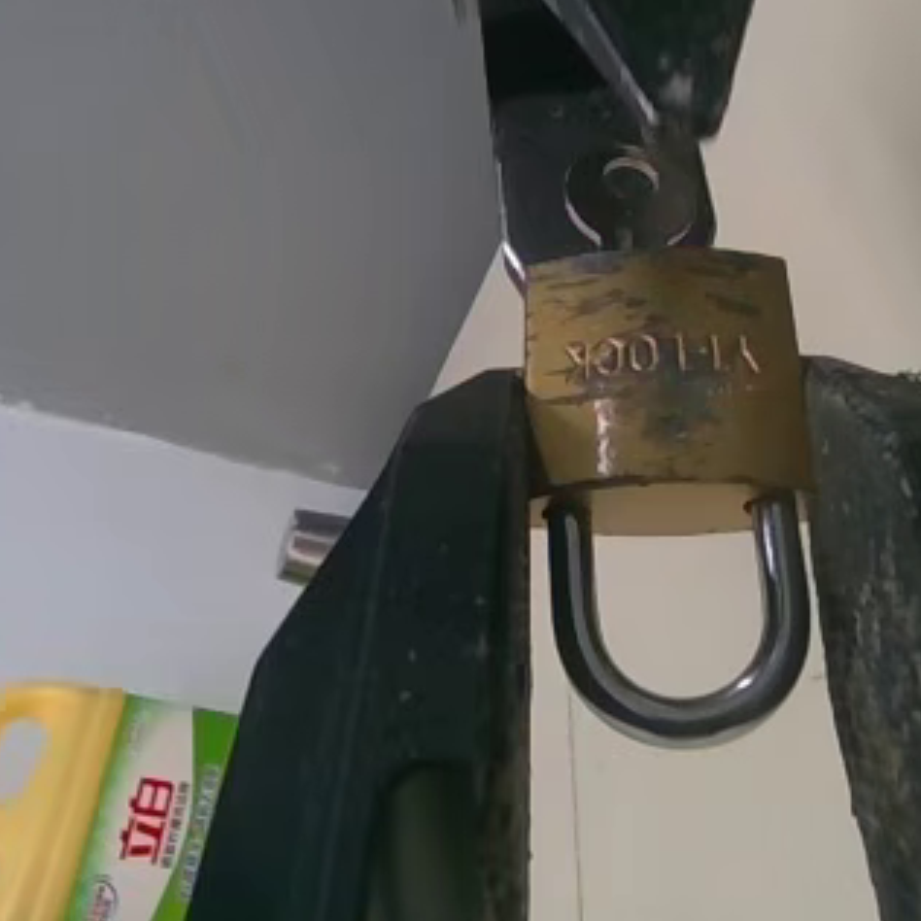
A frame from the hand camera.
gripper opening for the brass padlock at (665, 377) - 0.022 m
